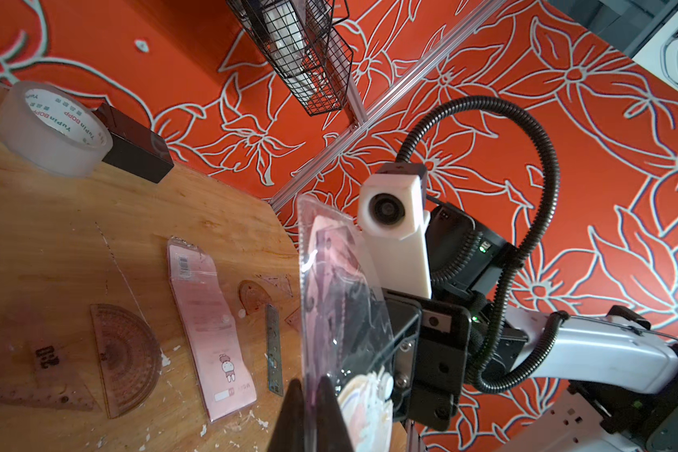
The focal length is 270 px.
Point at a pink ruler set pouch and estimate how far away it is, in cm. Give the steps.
Pixel: (204, 312)
Opposite edges: (185, 242), (234, 411)
Size in the image = sqrt((234 - 185)^2 + (411 - 242)^2) = 176 px
Real size ≈ 22.1 cm
Distance from the camera = focal length * real size / size in the image = 270 * 22.1 / 176 = 33.9 cm
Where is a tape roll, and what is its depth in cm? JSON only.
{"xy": [44, 126], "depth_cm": 28.7}
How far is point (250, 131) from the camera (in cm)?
67.5
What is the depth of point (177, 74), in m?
0.48
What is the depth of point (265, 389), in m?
0.38
